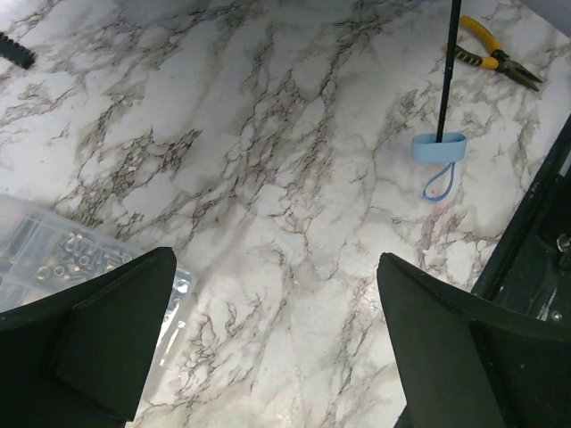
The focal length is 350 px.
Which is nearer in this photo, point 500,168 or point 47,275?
point 47,275

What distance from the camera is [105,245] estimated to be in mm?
363

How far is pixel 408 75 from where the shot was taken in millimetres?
502

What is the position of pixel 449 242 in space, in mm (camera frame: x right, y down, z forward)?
(203, 31, 437)

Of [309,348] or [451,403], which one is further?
[309,348]

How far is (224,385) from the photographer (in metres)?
0.348

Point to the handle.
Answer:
[437, 195]

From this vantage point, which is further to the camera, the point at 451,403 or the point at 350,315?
the point at 350,315

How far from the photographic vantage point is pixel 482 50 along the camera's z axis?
543 mm

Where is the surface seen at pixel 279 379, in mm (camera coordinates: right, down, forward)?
(-8, 166, 359)

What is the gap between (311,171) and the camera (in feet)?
1.416

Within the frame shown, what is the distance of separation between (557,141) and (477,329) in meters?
0.588

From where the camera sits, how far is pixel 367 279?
1.327ft

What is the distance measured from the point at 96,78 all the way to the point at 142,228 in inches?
7.81

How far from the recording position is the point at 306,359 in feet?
1.208

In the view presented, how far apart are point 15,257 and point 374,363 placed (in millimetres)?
383

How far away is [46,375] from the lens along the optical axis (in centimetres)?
7.2

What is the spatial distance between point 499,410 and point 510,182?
500 millimetres
